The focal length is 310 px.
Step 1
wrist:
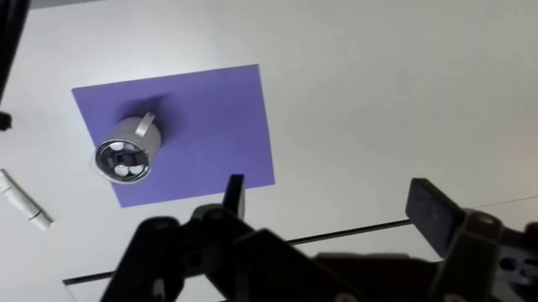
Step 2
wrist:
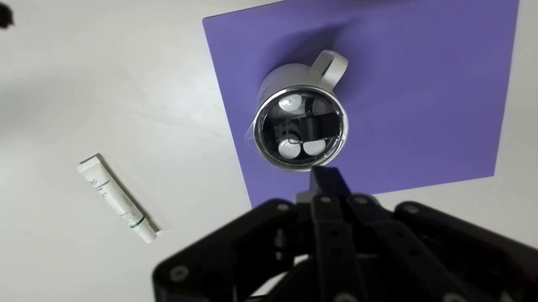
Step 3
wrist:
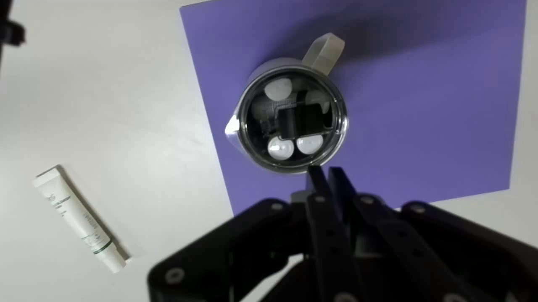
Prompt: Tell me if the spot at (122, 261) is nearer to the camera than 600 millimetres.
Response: Yep.

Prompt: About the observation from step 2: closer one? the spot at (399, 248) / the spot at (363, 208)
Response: The spot at (399, 248).

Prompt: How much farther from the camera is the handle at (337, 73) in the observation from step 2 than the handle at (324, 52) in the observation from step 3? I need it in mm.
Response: 46 millimetres.

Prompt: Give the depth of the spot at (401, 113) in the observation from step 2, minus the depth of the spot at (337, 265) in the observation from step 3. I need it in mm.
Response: 289 millimetres.

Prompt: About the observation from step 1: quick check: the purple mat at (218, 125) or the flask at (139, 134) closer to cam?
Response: The flask.

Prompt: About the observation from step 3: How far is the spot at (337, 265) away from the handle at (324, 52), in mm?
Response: 174 millimetres.

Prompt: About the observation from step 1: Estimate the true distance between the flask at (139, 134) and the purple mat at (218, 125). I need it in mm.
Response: 149 millimetres.

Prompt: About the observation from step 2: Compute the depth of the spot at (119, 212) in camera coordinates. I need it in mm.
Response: 418 millimetres.

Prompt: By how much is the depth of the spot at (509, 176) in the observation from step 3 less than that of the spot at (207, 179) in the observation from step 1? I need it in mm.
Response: 283 millimetres.

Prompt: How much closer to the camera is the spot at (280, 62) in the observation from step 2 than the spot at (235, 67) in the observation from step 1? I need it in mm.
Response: 202 millimetres.

